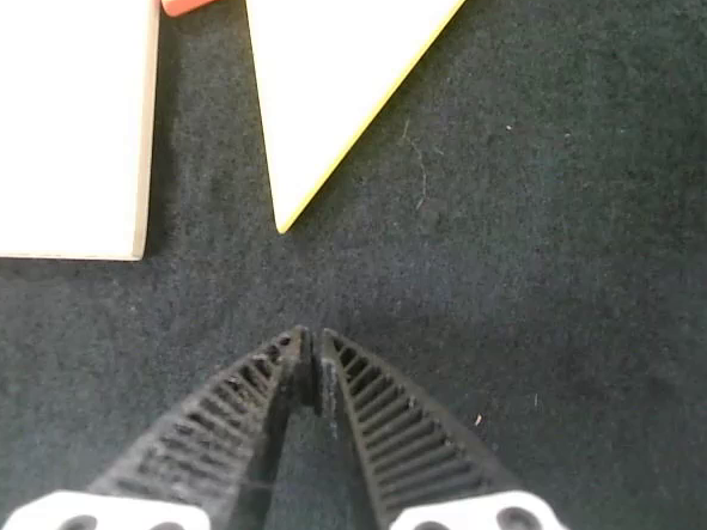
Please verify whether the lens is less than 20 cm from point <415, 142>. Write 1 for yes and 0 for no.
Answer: 1
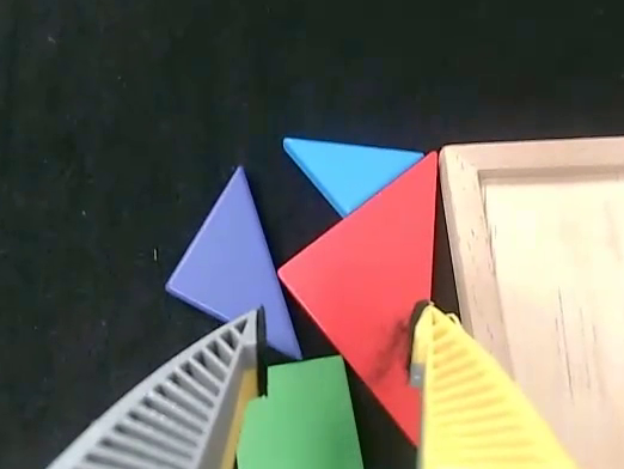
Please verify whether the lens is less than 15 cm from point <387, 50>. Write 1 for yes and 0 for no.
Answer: 0
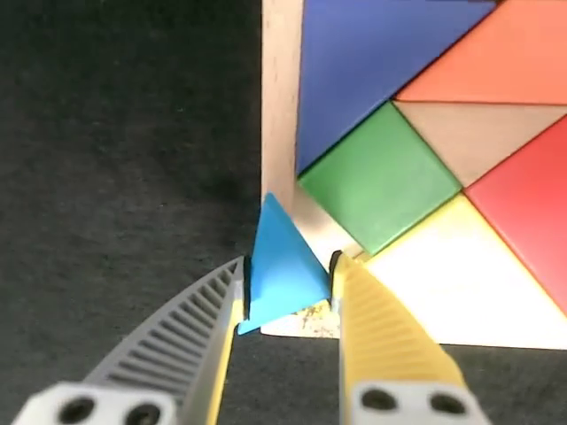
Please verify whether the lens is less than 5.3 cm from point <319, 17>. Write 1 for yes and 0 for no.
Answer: 0
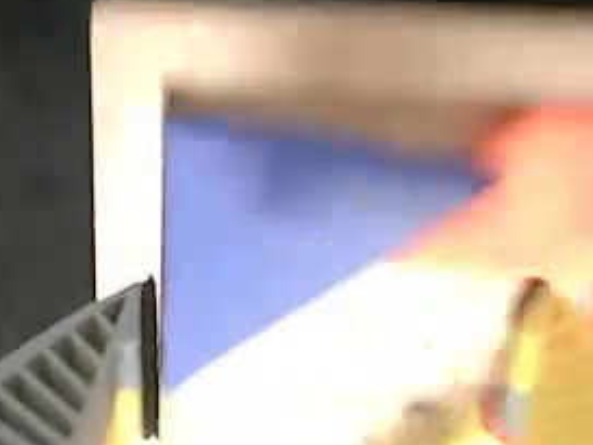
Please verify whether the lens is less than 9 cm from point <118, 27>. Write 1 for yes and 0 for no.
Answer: 0
